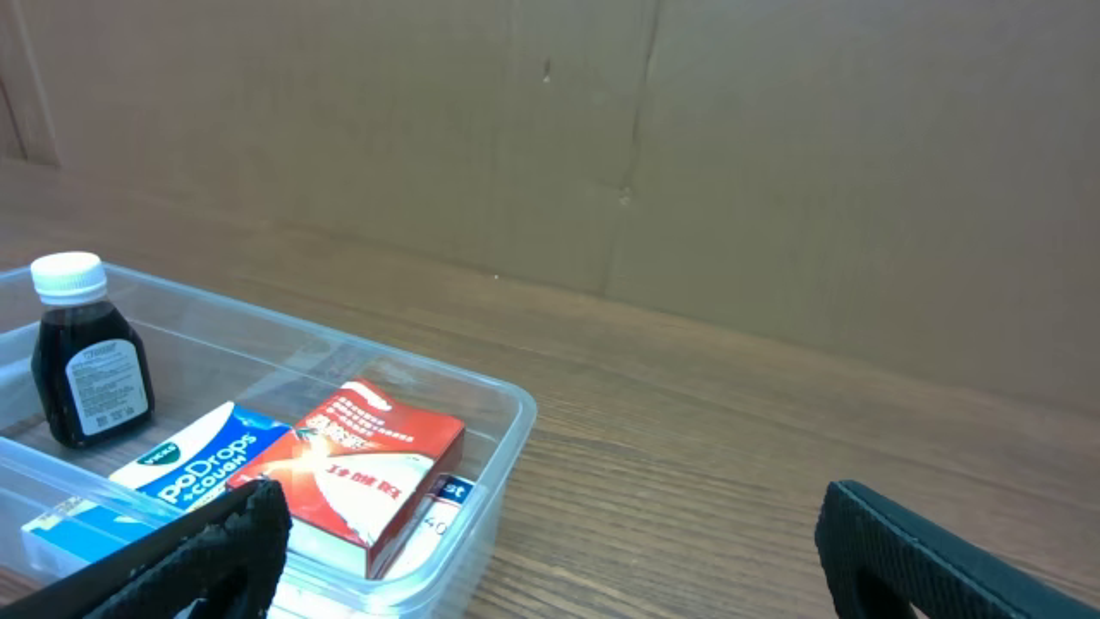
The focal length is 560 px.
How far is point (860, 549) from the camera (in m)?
0.081
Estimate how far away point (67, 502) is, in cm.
21.8
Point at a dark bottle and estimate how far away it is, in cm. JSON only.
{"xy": [90, 368], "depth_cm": 31.5}
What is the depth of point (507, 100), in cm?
59.3
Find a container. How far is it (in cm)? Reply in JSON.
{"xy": [231, 351], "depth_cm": 33.8}
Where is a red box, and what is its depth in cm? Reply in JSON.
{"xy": [368, 453], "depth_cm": 25.9}
